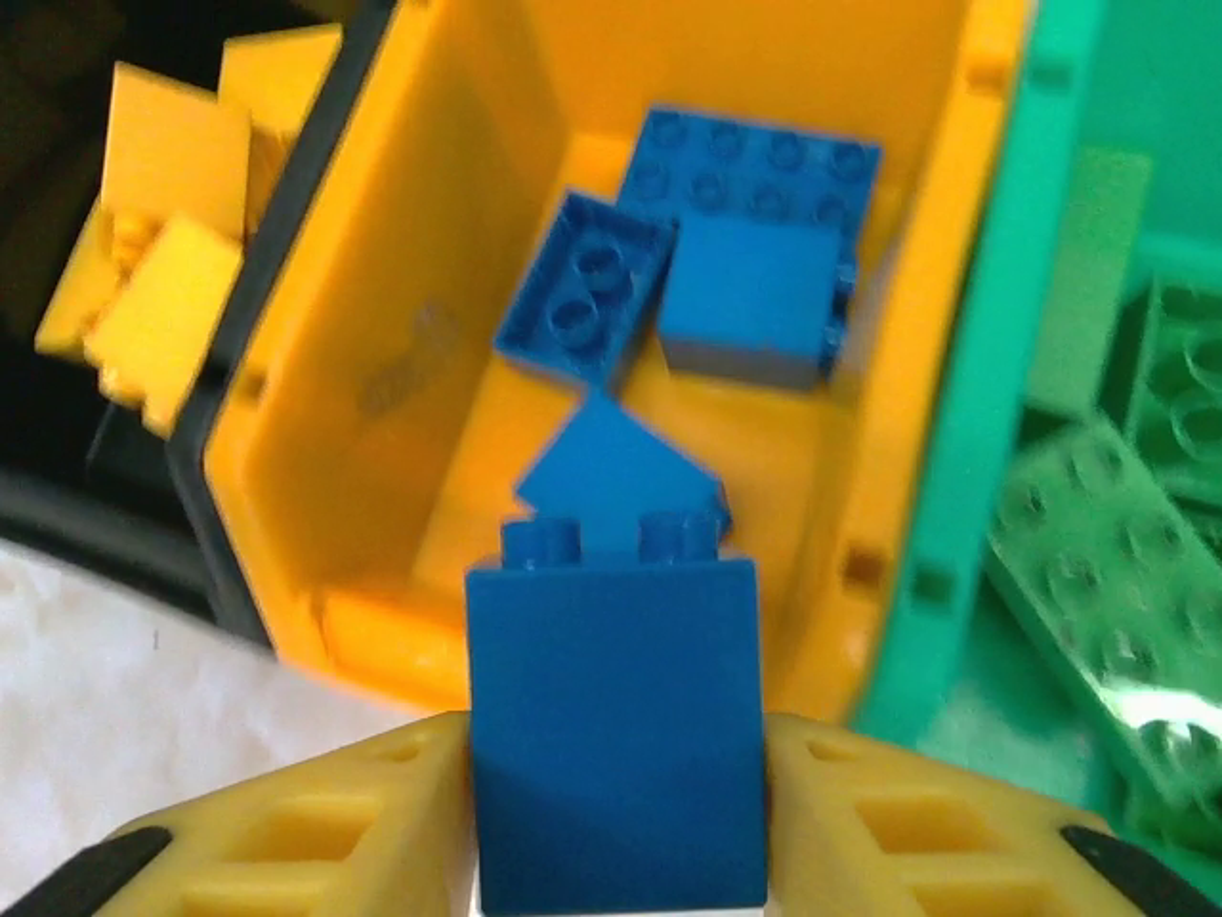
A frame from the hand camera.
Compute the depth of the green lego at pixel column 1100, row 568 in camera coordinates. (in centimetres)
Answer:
13.8 cm
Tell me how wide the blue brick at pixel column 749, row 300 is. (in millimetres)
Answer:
40 mm
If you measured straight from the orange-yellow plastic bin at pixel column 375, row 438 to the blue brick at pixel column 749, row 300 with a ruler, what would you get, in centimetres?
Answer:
9.2 cm
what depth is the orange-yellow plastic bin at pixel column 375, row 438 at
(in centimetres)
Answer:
17.2 cm
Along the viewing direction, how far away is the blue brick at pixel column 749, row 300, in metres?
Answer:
0.174 m
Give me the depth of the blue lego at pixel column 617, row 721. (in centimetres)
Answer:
8.1 cm
